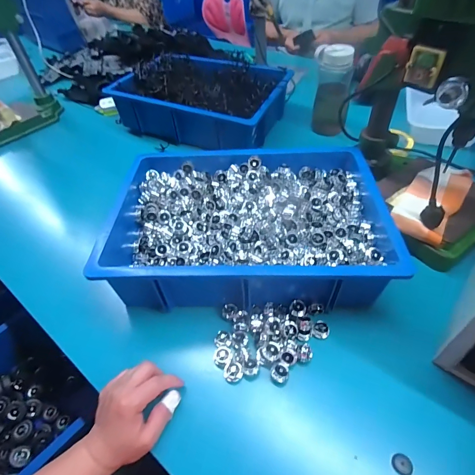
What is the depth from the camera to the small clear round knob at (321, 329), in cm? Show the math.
Edges: (320, 320), (320, 339)
Physical size across the view ≈ 2.8 cm
Size in pixels = 339 − 320 = 19 px
Focal length ≈ 310 px
Distance from the camera = focal length × physical size / size in pixels = 310 × 2.8 / 19 = 45.7 cm
